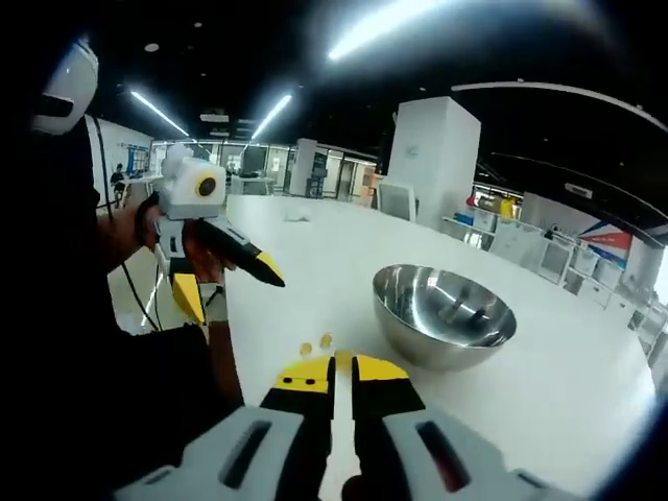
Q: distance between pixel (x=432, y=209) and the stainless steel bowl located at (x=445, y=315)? The distance is about 2.84m.
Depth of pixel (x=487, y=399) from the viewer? Pixel (x=487, y=399) sits about 0.18m away.
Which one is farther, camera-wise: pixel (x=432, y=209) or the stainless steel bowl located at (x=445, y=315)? My answer is pixel (x=432, y=209).
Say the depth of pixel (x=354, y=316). Roughly 0.33m from the viewpoint.
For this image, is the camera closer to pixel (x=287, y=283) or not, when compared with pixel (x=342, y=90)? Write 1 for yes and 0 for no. 1
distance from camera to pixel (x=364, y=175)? That's 6.22m.
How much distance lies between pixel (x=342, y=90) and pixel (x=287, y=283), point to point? Around 4.08m, point to point.
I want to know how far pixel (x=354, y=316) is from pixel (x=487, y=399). Around 0.24m.
